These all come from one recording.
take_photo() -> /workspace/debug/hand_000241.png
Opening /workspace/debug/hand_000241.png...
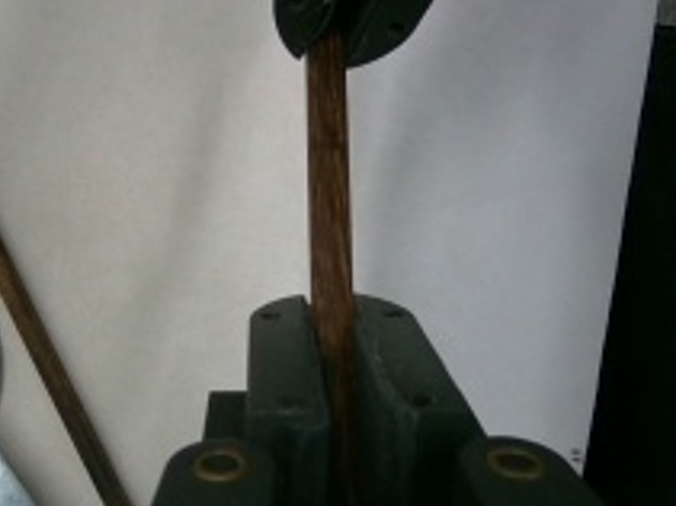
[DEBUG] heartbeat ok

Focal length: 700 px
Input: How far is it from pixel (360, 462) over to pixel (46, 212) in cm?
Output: 10 cm
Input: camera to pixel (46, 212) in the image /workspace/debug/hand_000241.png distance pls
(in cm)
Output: 16 cm
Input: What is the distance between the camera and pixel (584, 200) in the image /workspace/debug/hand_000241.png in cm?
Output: 17 cm
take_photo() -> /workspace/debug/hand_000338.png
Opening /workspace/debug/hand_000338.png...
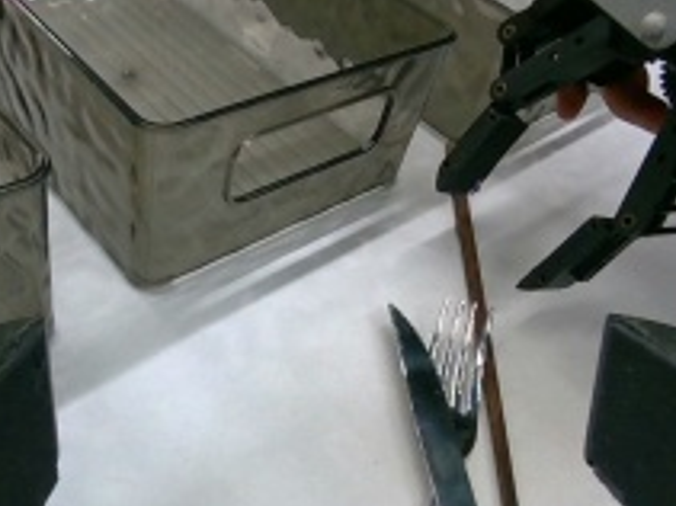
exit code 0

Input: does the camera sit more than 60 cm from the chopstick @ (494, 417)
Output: no
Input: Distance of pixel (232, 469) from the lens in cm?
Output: 22 cm
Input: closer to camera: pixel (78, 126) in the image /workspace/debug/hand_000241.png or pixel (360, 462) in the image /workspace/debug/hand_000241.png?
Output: pixel (360, 462) in the image /workspace/debug/hand_000241.png
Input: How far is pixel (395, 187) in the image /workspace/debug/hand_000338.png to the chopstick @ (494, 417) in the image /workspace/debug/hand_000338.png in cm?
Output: 13 cm
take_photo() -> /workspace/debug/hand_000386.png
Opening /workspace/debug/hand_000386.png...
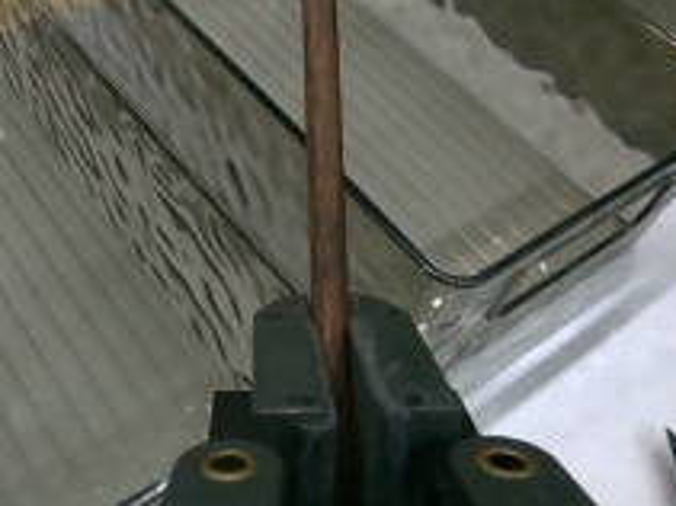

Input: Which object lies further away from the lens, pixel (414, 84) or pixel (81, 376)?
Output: pixel (414, 84)
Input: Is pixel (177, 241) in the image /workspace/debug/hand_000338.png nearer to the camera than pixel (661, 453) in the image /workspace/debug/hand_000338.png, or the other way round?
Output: pixel (661, 453) in the image /workspace/debug/hand_000338.png
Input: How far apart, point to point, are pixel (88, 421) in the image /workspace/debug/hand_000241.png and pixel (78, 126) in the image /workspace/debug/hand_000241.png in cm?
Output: 7 cm
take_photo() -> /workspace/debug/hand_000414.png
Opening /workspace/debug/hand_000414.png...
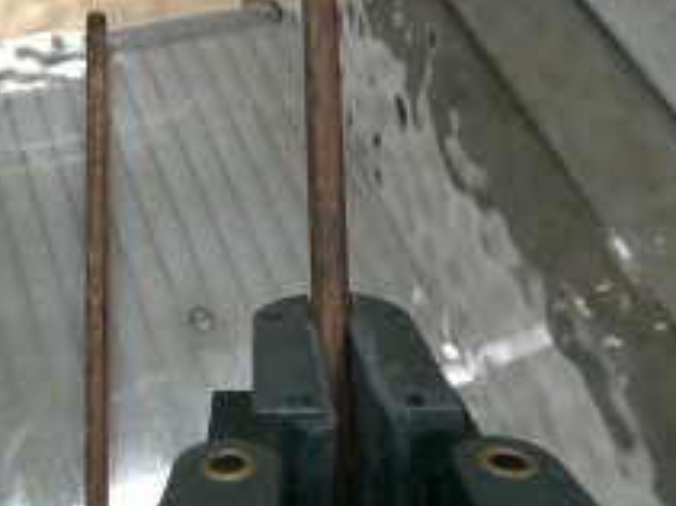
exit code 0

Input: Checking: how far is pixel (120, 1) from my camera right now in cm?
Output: 26 cm
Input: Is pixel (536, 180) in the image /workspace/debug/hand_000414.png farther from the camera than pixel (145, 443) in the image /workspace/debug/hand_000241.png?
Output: yes
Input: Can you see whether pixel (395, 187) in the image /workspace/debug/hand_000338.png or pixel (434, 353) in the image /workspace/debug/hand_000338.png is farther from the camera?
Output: pixel (395, 187) in the image /workspace/debug/hand_000338.png
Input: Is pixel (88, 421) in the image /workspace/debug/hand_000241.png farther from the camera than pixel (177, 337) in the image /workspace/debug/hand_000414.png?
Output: no
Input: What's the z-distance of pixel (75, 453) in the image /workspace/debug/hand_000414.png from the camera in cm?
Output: 18 cm
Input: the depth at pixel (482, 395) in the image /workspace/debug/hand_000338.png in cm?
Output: 26 cm
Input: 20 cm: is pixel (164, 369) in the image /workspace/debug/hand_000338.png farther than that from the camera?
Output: yes
